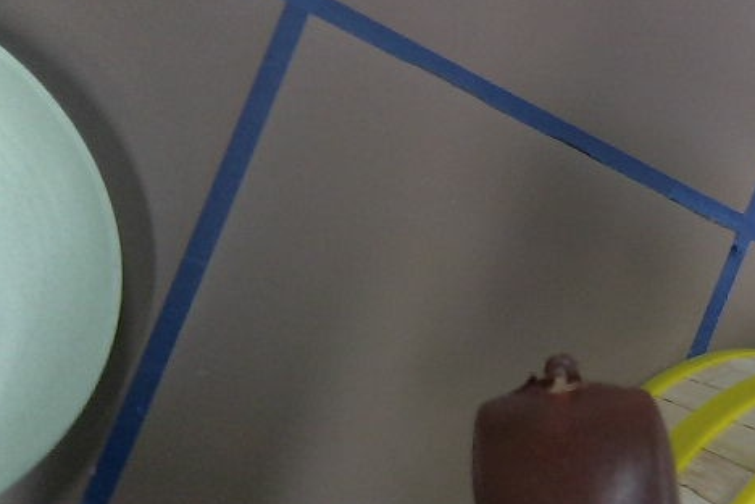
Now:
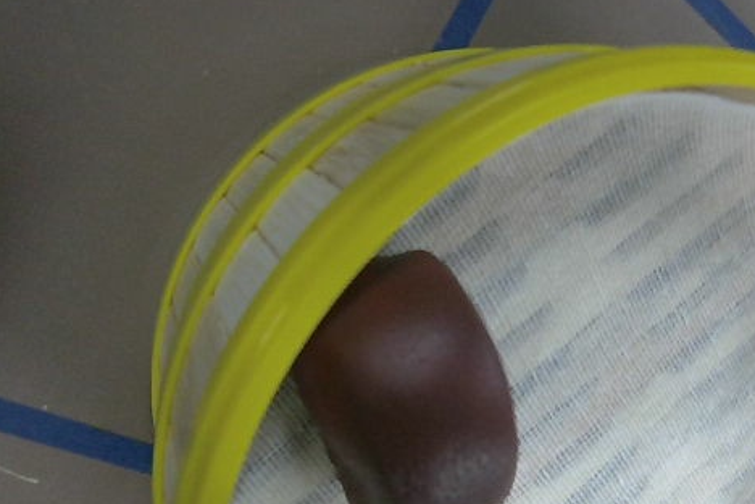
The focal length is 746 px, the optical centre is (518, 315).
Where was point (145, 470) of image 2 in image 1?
out of view
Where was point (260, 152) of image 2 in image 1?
hidden
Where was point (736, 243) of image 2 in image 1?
out of view
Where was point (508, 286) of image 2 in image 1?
out of view
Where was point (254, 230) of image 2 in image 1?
out of view
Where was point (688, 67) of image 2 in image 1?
out of view
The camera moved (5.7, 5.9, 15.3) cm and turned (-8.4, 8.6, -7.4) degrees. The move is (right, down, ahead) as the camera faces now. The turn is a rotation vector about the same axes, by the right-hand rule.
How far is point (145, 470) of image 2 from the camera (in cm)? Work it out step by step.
Same point in image 1: out of view, so can't triangulate
Estimated depth ≈ 24.4 cm
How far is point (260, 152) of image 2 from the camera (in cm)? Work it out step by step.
Same point in image 1: hidden, so can't triangulate
Estimated depth ≈ 21.6 cm
